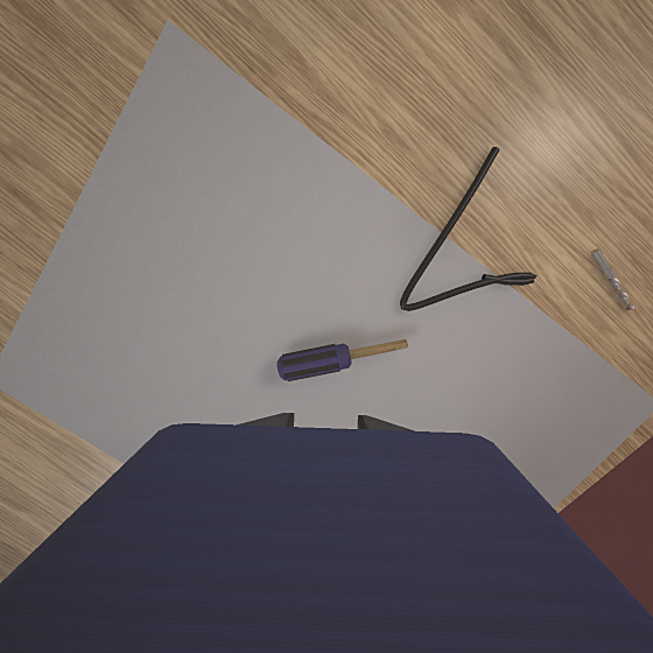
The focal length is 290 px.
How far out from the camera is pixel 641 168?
0.216 m

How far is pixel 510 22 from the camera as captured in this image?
200 mm

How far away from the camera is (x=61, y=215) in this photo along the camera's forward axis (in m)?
0.231

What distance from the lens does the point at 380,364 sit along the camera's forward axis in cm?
24.9

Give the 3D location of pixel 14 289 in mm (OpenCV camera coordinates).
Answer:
(-258, -30, 244)

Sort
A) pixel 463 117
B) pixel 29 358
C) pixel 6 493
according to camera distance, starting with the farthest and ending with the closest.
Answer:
pixel 6 493
pixel 29 358
pixel 463 117

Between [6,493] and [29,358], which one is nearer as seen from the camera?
[29,358]

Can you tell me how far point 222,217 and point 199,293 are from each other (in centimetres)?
6.3

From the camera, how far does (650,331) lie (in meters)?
0.240

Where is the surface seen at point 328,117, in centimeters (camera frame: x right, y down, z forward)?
(0.1, -15.2, 21.4)

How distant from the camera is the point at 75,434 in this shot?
26.8 cm

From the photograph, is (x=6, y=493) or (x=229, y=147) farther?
(x=6, y=493)

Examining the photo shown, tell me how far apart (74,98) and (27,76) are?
0.114ft

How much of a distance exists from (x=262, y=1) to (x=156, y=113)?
0.105 m

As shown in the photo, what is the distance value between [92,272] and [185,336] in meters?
0.089

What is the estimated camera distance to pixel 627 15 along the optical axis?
198 millimetres

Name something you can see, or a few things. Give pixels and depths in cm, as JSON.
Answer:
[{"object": "screwdriver", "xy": [328, 359], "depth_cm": 22.8}]

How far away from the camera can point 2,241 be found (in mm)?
236
